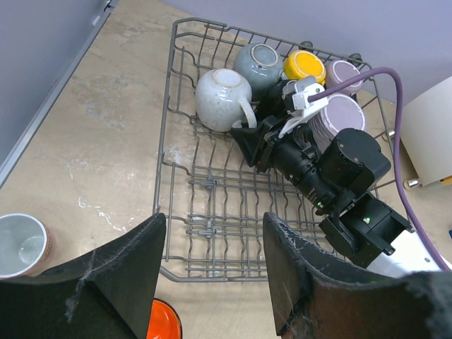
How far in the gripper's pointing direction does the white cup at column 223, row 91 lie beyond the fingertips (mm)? 316 mm.
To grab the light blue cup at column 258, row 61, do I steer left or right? Right.
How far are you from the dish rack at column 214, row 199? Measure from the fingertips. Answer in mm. 327 mm.
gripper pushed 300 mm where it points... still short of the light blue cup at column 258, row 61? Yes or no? Yes.
